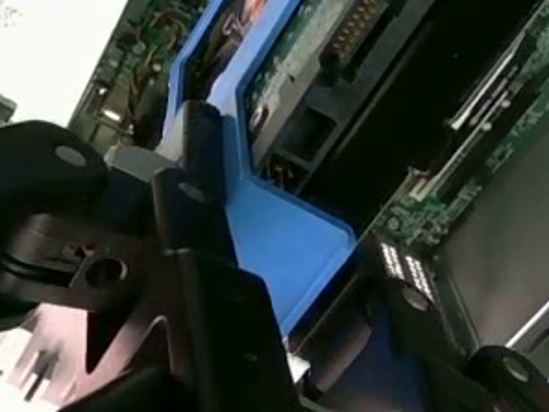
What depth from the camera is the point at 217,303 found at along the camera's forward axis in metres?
0.089

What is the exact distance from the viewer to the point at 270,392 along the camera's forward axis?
8.1 cm

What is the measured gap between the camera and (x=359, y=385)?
0.392 ft

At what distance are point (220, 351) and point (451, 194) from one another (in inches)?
16.65

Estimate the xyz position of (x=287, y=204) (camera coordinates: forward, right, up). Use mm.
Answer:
(130, 2, 0)

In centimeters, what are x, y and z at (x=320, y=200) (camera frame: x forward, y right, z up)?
(14.1, 0.9, 0.1)

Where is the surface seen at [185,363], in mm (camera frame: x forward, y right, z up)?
(81, -10, -18)

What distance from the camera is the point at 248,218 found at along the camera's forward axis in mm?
131

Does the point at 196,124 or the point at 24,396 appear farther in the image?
the point at 24,396

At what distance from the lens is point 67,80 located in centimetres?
29.9

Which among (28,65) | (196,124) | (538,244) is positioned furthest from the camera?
(538,244)

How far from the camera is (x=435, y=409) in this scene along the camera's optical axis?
0.096 meters

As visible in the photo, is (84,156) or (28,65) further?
(28,65)

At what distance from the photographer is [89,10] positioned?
286 millimetres

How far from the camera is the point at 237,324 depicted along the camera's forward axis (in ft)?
0.290

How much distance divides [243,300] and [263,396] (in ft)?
0.054

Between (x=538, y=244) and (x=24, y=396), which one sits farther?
(x=24, y=396)

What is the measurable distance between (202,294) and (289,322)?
0.053 metres

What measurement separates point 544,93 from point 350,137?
360 millimetres

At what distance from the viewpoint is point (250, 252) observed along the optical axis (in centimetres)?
13.3

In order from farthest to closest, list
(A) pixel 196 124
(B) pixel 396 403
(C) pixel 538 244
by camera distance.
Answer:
(C) pixel 538 244 > (A) pixel 196 124 > (B) pixel 396 403

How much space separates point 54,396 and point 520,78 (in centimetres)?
41.5
